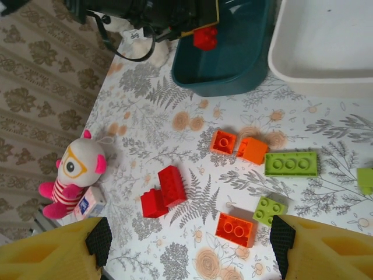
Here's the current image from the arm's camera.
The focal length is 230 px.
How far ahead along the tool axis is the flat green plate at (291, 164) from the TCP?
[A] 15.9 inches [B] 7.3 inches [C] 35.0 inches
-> B
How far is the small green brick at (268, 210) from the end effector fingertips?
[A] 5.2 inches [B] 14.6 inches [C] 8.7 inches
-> C
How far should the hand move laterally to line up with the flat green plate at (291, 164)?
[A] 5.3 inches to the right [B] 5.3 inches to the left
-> A
